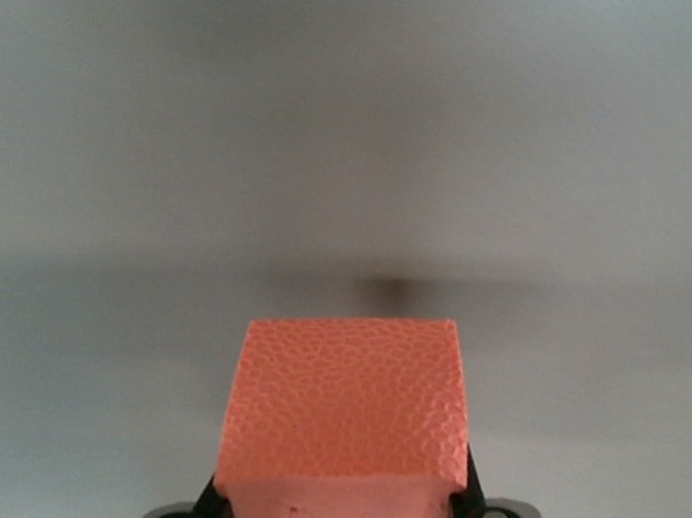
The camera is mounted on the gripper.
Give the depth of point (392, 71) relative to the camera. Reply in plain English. I'd say 7.2 inches.
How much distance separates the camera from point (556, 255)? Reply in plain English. The camera is 8.0 inches from point (556, 255).
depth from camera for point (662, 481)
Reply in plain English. 9.6 inches.
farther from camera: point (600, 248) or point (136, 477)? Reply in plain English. Point (136, 477) is further.
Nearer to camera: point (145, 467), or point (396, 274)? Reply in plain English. Point (396, 274) sits closer.
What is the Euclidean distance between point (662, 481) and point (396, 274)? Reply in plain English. It's about 6.0 inches.
